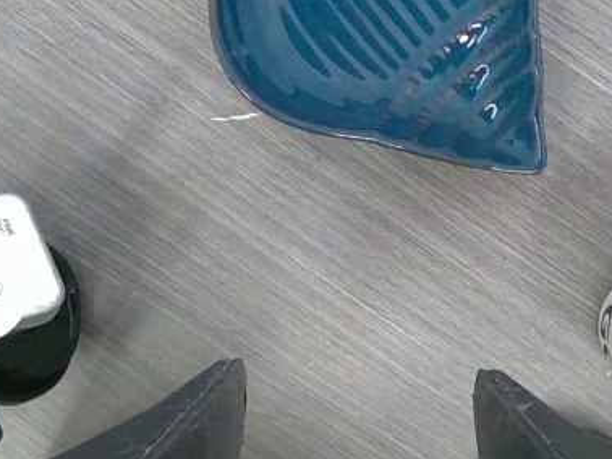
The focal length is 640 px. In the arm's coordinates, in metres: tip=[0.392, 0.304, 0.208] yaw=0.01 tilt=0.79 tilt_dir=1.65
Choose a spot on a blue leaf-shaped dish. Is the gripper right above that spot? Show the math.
Blue leaf-shaped dish: at (386, 31)
Spot straight below the gripper: (386, 310)
Offset right in the image ≈ -0.001 m
Offset up in the image ≈ 0.135 m
Image right, in the arm's axes = (cos(yaw), sin(yaw)) = (cos(0.01), sin(0.01)) = (1.000, 0.010)
Image up, in the arm's axes = (-sin(yaw), cos(yaw)) = (-0.010, 1.000)
Move = offset right * image right + offset up * image up = -0.001 * (1.000, 0.010) + 0.135 * (-0.010, 1.000) = (-0.002, 0.135) m
Goal = tip + move = (0.392, 0.304) + (-0.002, 0.135) = (0.390, 0.439) m
Distance to move = sqrt((-0.002)^2 + 0.135^2) = 0.135 m
Lined up (within 0.02 m)? 0.135 >= 0.02, so no
